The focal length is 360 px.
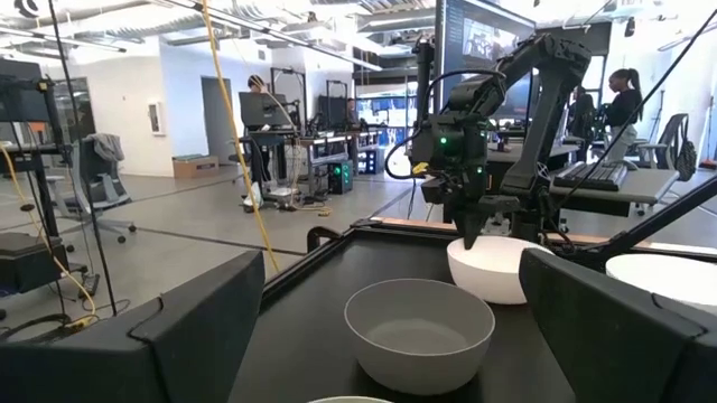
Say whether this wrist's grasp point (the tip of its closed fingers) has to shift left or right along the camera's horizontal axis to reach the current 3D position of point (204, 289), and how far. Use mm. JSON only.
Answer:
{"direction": "left", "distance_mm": 44}

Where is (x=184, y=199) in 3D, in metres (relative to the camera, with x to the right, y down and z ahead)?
(-2.504, -0.071, 5.108)

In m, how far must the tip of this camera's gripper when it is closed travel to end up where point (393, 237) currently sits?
0.721

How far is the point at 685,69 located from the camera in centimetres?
380.8

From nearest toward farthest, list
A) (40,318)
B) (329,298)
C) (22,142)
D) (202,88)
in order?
(329,298)
(40,318)
(22,142)
(202,88)

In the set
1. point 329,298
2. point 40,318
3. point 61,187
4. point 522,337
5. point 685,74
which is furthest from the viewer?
point 685,74

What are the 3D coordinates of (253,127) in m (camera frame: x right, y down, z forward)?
(-1.353, -0.979, 4.554)

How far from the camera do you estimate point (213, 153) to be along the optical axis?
6.541 meters

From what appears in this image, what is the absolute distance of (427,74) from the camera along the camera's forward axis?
1.331 meters

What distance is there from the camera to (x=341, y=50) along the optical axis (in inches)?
219.16

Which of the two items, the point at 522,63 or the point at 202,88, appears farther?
the point at 202,88

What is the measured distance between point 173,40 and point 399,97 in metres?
3.707

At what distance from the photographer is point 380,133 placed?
5798 millimetres

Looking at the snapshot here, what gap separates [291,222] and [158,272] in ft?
4.952

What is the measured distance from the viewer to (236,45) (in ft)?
17.749

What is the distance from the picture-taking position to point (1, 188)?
419.0 centimetres

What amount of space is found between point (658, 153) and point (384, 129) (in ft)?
11.075

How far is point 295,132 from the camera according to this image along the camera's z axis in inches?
181.70

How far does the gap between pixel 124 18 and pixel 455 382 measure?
21.478 feet

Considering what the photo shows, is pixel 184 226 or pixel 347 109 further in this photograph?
pixel 347 109

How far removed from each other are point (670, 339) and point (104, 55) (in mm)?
7439

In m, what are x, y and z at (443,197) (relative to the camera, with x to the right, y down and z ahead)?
(0.135, -0.012, 0.598)

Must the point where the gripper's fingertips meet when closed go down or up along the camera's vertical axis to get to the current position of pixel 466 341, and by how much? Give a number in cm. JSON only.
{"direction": "down", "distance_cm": 13.9}

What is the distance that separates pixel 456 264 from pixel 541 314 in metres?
0.462

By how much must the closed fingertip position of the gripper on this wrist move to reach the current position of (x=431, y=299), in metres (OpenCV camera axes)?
(0.079, 0.101, 0.350)

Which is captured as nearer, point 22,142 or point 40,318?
point 40,318

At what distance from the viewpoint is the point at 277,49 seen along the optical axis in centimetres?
560.5
